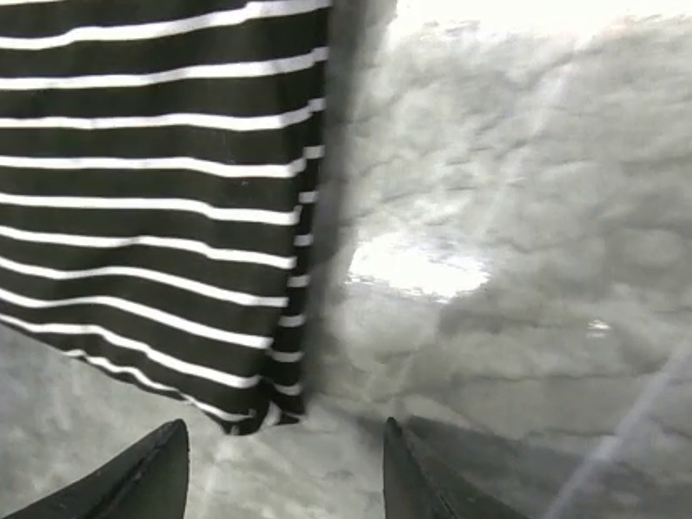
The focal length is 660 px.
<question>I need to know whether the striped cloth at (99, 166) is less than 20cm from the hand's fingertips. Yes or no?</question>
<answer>yes</answer>
